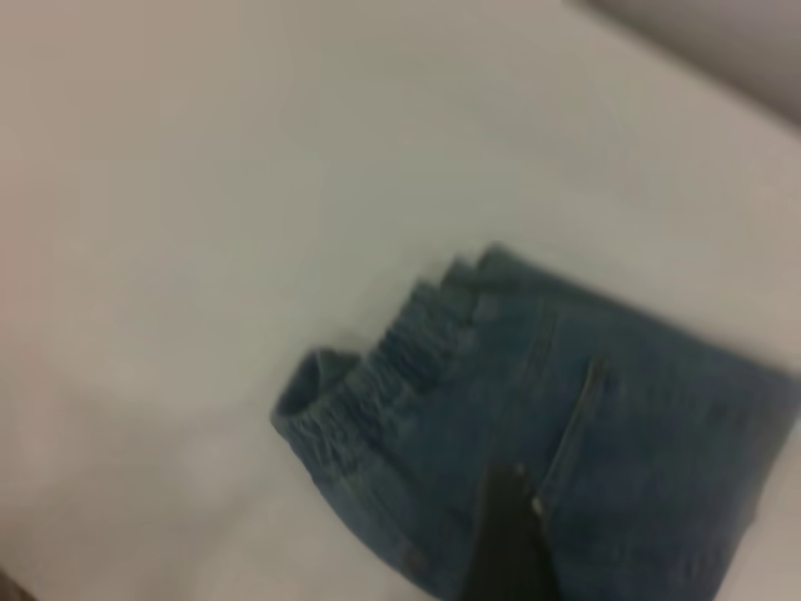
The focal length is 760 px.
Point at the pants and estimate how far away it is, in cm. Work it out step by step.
Location: (588, 438)
Endpoints: (309, 354), (740, 541)
Size in the image = √((740 − 309)² + (541 − 354)²) = 470 px
Physical size ≈ 30.9 cm
Depth = focal length × physical size ÷ size in the image = 760 × 30.9 ÷ 470 = 50.0 cm
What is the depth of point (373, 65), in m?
0.601
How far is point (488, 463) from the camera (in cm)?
50.9
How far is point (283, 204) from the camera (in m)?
0.570
